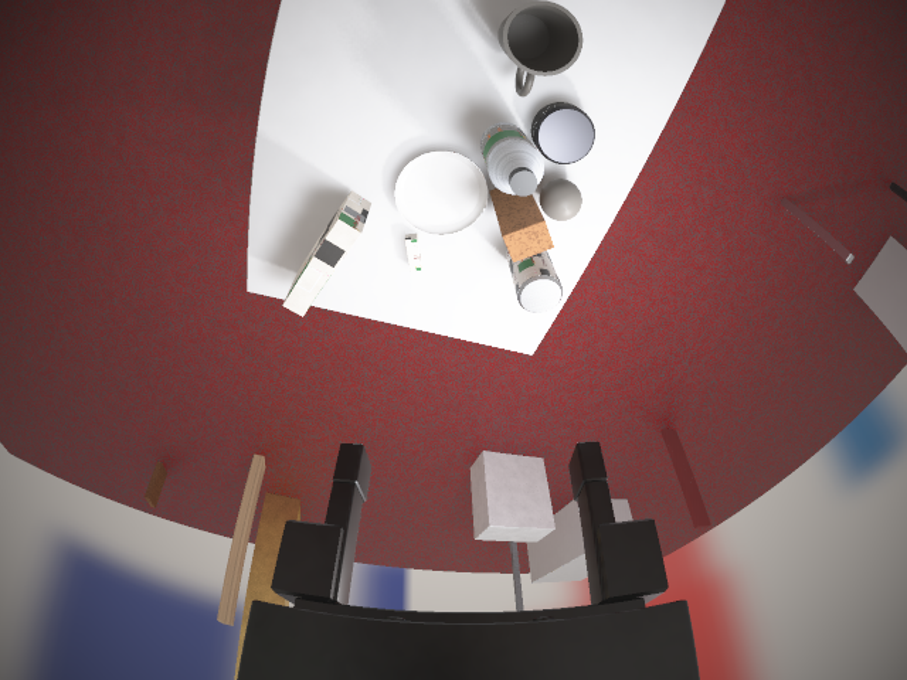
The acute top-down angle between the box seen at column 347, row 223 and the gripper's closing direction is 49 degrees.
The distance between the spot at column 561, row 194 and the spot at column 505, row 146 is 0.13 m.
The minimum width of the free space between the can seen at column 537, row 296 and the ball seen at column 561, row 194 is 0.05 m.
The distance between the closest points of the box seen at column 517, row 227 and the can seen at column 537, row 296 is 0.05 m.
